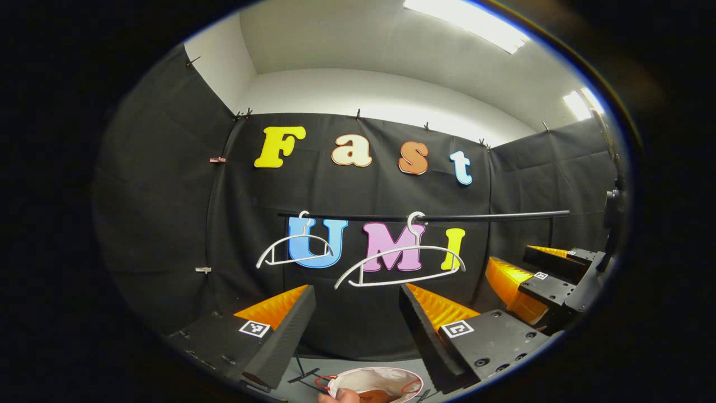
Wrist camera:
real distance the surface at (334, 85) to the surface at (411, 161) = 4.7 ft
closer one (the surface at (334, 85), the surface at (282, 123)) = the surface at (282, 123)
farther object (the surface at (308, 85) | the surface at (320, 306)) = the surface at (308, 85)
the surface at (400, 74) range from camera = 5.5 ft
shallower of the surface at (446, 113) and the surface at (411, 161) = the surface at (411, 161)
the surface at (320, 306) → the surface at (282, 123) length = 4.2 ft
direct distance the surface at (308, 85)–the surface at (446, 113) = 5.2 ft
